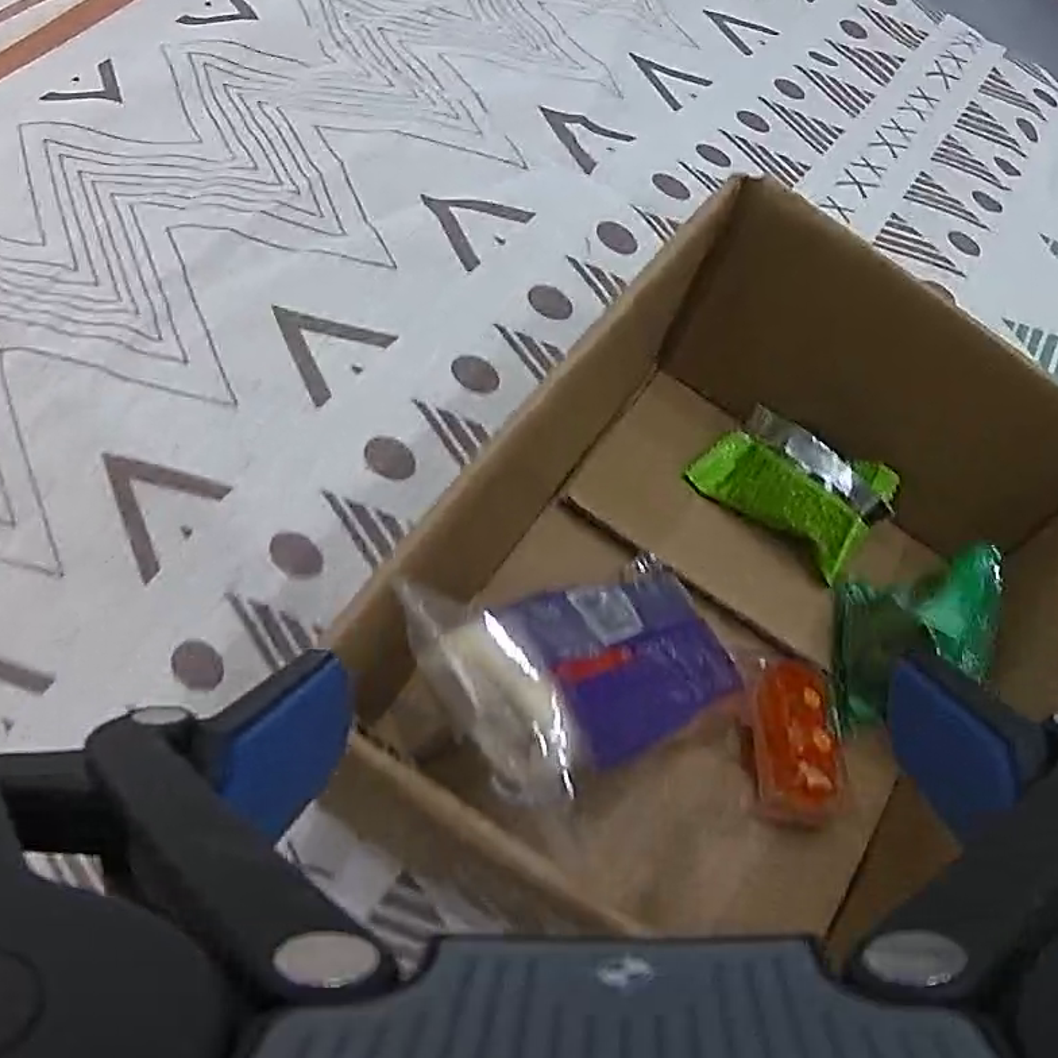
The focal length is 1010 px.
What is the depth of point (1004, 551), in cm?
32.3
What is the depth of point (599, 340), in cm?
24.2
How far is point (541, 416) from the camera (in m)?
0.234
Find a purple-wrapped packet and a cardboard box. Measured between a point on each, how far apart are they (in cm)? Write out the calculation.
Purple-wrapped packet: at (629, 655), depth ≈ 22.6 cm
Cardboard box: at (764, 301), depth ≈ 31.4 cm
Offset across the image ≈ 10.1 cm
Depth offset = 31.4 - 22.6 = 8.8 cm
Distance = √(offset across the image² + depth offset²) = √(10.1² + 8.8²) = 13.4 cm
